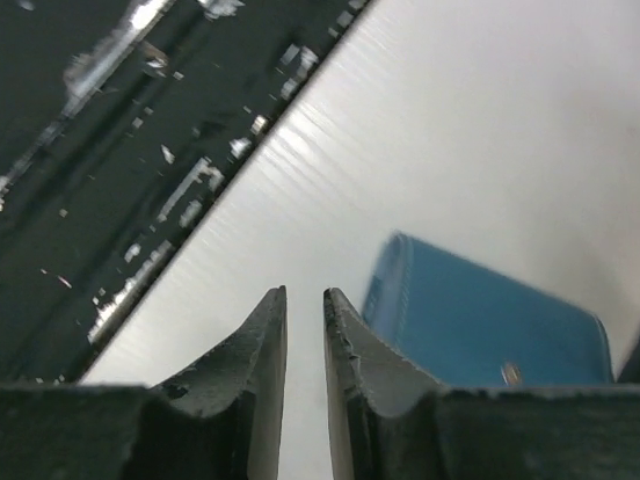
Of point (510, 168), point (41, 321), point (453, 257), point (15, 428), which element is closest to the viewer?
point (15, 428)

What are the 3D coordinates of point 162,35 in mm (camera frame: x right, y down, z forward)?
(-63, -82, 198)

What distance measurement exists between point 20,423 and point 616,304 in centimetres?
28.1

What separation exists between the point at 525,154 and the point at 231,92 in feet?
0.466

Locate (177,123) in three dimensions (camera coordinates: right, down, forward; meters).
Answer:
(-0.057, -0.047, 0.199)

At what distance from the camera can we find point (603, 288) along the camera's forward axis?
0.831 ft

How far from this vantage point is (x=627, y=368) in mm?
181

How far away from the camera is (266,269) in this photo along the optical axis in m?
0.208

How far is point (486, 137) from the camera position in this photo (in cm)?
23.7

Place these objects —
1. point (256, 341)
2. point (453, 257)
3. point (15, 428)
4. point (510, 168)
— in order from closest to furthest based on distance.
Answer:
point (15, 428) < point (256, 341) < point (453, 257) < point (510, 168)

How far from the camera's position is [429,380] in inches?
3.15

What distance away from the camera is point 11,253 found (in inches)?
7.12

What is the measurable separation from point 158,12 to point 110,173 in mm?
67

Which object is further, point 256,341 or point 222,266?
point 222,266

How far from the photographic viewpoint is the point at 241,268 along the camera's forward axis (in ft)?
0.673

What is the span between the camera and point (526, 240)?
24.2cm

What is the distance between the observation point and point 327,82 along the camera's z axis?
0.711 feet

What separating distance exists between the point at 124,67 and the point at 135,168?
0.040m

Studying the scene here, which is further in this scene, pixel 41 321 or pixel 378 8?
pixel 378 8

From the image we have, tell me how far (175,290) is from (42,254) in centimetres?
5.0

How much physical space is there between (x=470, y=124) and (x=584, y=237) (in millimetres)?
83

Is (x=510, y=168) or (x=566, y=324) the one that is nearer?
(x=566, y=324)

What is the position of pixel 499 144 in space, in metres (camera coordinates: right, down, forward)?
(0.085, -0.045, 0.239)
